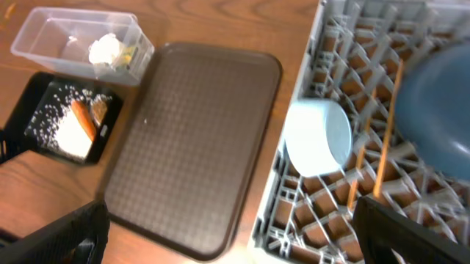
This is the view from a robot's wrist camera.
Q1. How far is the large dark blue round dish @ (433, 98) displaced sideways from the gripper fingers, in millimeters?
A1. From here, 262 mm to the right.

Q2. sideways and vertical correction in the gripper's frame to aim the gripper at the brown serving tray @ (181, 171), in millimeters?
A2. It's 102 mm to the left and 196 mm down in the gripper's frame.

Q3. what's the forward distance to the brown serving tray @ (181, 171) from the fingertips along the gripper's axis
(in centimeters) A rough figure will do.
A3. 32 cm in the pointing direction.

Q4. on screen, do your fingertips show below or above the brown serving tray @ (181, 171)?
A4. In the frame, the fingertips are below the brown serving tray @ (181, 171).

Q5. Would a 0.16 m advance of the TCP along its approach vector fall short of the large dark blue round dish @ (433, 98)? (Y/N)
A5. Y

